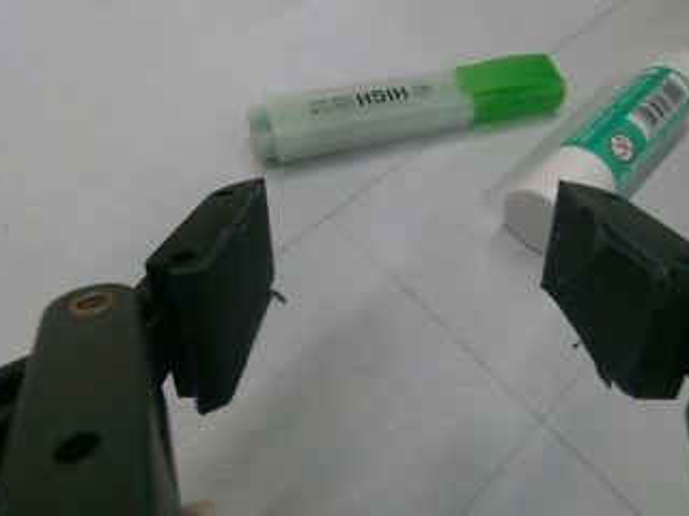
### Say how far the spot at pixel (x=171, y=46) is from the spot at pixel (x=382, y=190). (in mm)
117 mm

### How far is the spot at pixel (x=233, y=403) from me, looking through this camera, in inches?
Looks like 5.3 in.

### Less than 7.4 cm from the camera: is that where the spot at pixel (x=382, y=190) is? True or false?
False.

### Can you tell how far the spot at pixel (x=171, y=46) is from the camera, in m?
0.206 m from the camera.

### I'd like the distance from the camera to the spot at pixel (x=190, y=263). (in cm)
I'd estimate 7.8 cm.

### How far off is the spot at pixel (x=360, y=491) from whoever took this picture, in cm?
12.2 cm, roughly.

